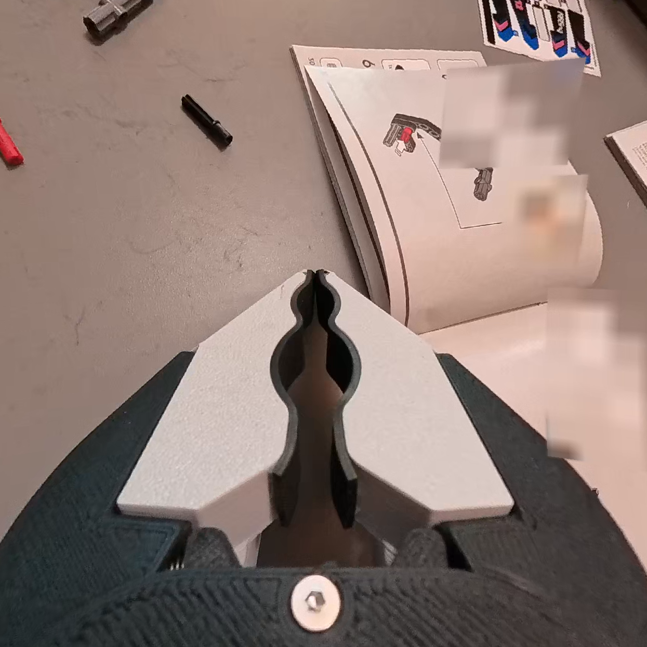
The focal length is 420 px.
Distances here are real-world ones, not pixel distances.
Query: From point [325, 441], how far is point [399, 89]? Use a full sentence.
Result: Point [399, 89] lies at a distance from point [325, 441] of about 15.6 centimeters.
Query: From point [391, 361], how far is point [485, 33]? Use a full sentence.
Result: Point [485, 33] lies at a distance from point [391, 361] of about 22.0 centimeters.
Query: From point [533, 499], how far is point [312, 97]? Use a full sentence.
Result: Point [312, 97] lies at a distance from point [533, 499] of about 17.0 centimeters.
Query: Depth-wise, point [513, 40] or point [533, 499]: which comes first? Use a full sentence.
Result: Weighing point [513, 40] against point [533, 499] for camera distance, the nearer is point [533, 499].
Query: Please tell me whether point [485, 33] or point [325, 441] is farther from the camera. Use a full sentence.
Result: Seen from the camera, of point [485, 33] and point [325, 441] the further one is point [485, 33].
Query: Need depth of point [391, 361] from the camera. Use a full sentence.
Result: The camera sees point [391, 361] at a depth of 9.3 centimeters.
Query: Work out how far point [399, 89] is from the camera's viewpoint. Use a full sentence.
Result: Relative to the camera, point [399, 89] sits at a depth of 18.7 centimeters.
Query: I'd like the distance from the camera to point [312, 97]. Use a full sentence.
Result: The image puts point [312, 97] at a depth of 17.6 centimeters.
